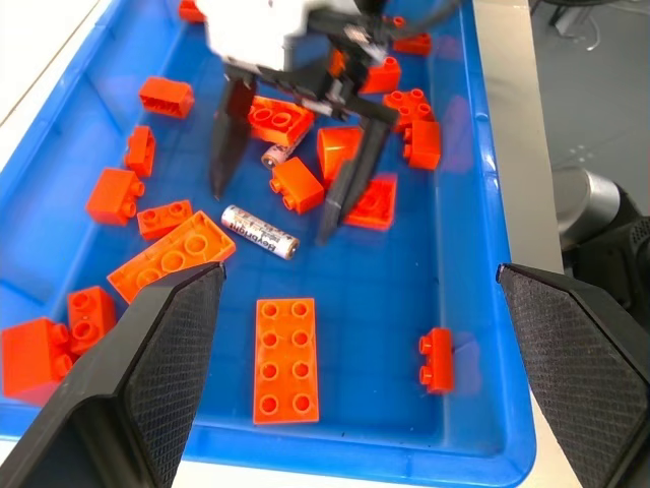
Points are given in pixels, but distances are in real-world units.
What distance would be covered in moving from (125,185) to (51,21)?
22.4cm

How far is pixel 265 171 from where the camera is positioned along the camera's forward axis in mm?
259

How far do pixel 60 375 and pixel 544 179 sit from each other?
0.292 m

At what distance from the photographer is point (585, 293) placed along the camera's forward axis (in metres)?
0.074

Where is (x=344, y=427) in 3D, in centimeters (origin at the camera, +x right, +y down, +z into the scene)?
(0.9, 8.5, 18.7)

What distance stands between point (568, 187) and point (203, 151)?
0.365 meters

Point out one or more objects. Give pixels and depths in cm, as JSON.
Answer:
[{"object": "batteries", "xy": [259, 230], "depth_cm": 22.4}]

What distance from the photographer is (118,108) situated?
0.823 feet

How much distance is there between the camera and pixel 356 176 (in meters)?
0.216

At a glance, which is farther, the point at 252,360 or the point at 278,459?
the point at 252,360

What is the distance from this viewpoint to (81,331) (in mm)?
187

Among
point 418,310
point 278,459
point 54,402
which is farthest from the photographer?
point 418,310

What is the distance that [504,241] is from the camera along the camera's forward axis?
173 millimetres

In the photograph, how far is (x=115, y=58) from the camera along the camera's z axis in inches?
9.60

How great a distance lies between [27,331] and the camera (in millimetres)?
172

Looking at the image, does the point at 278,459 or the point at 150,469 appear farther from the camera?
the point at 278,459

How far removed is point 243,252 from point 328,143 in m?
0.081

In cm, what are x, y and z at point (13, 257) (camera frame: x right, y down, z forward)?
(-14.3, 0.6, 18.1)
